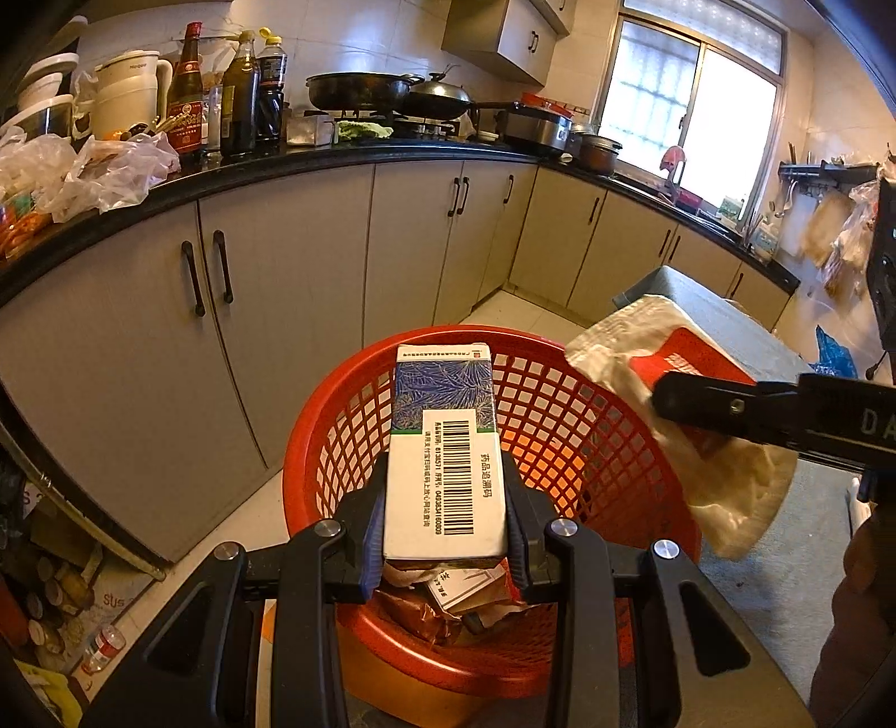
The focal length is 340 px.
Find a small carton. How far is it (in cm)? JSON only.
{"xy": [446, 479], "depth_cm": 9.6}
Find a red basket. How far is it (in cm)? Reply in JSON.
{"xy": [577, 443], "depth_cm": 23.7}
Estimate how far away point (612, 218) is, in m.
1.358
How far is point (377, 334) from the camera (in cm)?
97.3
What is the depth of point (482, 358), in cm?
12.2
